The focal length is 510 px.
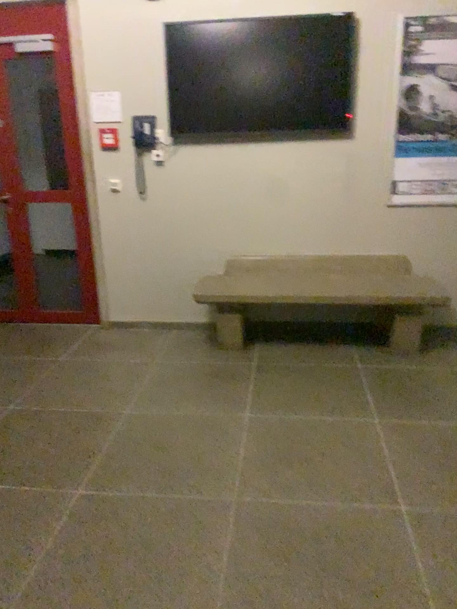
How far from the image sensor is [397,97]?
3.39 m

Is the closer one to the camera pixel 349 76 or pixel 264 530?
pixel 264 530

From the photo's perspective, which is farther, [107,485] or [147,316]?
[147,316]

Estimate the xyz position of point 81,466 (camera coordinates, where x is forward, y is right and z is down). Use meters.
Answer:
(2.38, -0.69, 0.79)

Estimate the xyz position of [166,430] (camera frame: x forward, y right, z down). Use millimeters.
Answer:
(2643, -319, 695)

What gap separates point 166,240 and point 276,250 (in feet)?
2.78

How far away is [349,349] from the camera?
11.7 feet

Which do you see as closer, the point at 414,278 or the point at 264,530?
the point at 264,530

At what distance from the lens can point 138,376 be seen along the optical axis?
3260mm

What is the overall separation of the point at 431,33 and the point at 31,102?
2853mm

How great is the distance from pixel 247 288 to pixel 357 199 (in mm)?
1031

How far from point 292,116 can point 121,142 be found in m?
1.26

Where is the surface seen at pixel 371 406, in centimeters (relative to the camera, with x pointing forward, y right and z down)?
(281, 80, 61)

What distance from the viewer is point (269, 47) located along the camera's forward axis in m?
3.36

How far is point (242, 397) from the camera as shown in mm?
2963

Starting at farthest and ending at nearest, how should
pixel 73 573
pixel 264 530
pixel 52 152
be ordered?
pixel 52 152 → pixel 264 530 → pixel 73 573

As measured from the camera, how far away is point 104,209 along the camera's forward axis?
3889 mm

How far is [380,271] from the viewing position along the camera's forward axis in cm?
363

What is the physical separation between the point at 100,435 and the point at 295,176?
7.30ft

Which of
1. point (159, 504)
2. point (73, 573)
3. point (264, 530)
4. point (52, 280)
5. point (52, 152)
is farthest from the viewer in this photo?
point (52, 280)

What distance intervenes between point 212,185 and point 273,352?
131cm

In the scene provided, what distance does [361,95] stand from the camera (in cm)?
344

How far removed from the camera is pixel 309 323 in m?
3.81
